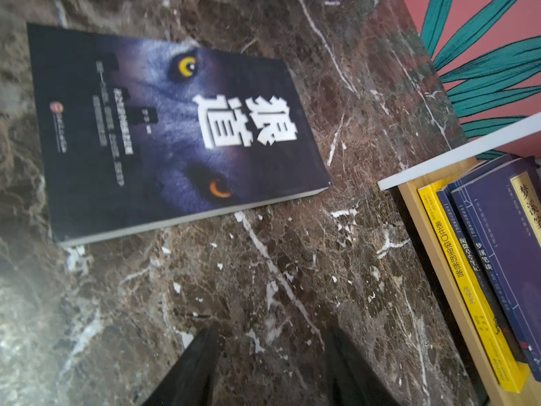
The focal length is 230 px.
Prompt: If a loop walks image rows from top to bottom, which of the dark book near (176,136) or the yellow book near (512,373) does it hit first?
Response: the dark book

Prompt: To decrease the gap between the dark book near (176,136) and the yellow book near (512,373) by moving only the dark book near (176,136), do I sweep it right or left in the image?
Response: right

Prompt: Knock the yellow book near (512,373) into the dark book near (176,136): which way does the dark book near (176,136) go on camera, left or right?
Response: left

